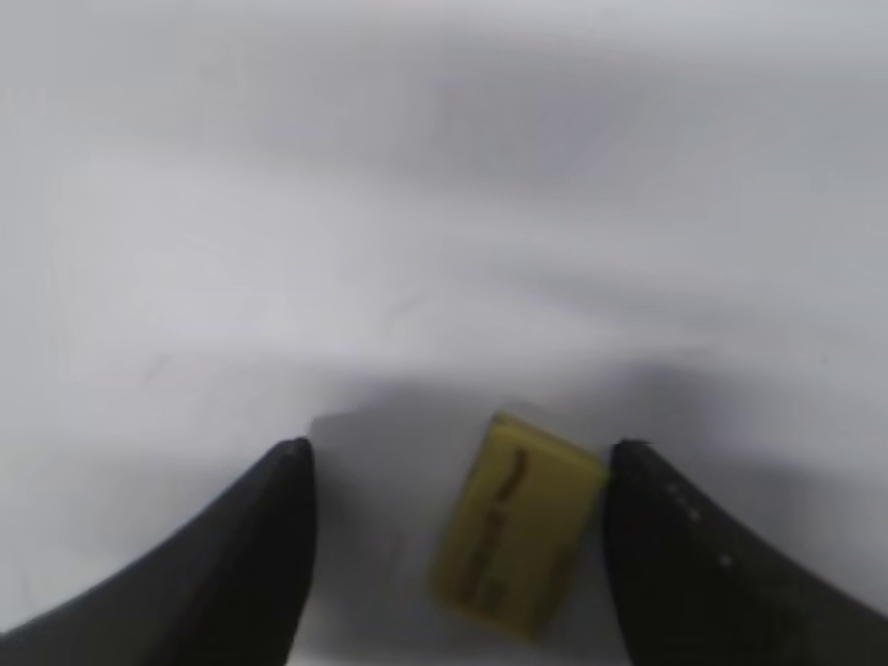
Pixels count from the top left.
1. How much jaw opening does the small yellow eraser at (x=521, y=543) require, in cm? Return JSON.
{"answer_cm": 2.1}
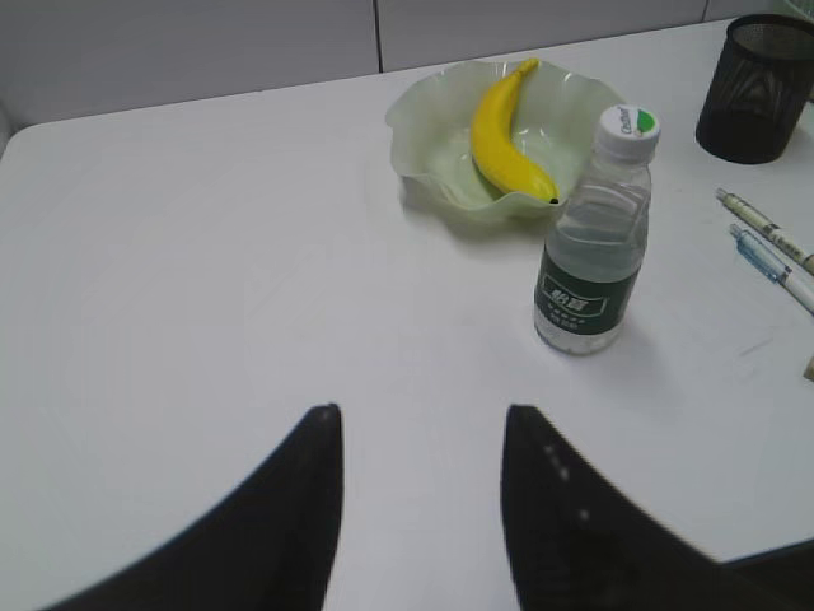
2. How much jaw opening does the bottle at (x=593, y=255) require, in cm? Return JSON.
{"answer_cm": 4.9}
